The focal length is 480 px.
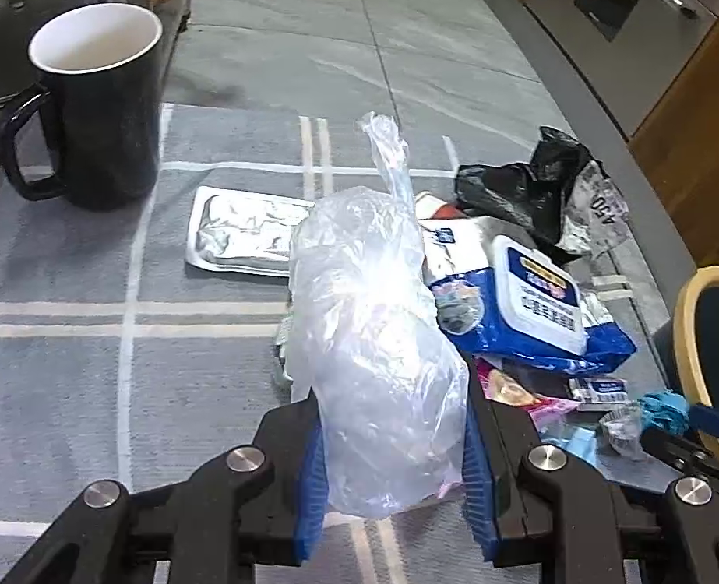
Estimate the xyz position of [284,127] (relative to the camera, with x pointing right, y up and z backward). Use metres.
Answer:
(-0.062, 0.133, -0.371)

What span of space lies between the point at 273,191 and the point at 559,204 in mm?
212

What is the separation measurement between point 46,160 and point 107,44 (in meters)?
0.12

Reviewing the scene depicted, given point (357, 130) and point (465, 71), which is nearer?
point (357, 130)

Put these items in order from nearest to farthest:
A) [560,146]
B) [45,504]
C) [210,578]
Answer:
[210,578], [45,504], [560,146]

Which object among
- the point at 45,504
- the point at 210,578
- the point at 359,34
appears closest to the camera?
the point at 210,578

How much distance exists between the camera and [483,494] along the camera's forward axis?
0.08m

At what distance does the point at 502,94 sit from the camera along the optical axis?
959 mm

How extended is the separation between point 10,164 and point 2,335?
0.317ft

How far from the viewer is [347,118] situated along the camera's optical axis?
2.503 ft

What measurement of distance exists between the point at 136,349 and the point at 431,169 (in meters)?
0.27

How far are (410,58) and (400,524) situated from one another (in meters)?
0.94

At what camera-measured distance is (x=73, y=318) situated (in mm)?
242

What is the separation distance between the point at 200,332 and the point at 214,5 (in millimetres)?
916

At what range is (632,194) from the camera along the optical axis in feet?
2.62

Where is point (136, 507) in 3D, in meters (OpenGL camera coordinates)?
(-0.040, -0.039, -0.073)

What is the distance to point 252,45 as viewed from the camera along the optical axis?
0.82 meters

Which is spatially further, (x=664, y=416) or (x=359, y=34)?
(x=359, y=34)

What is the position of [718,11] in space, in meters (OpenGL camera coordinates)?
(0.599, 0.465, -0.530)

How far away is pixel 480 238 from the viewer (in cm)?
28.0

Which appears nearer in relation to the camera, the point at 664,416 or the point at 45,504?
the point at 45,504

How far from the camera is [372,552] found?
220 millimetres

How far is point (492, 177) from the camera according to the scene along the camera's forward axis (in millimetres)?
344
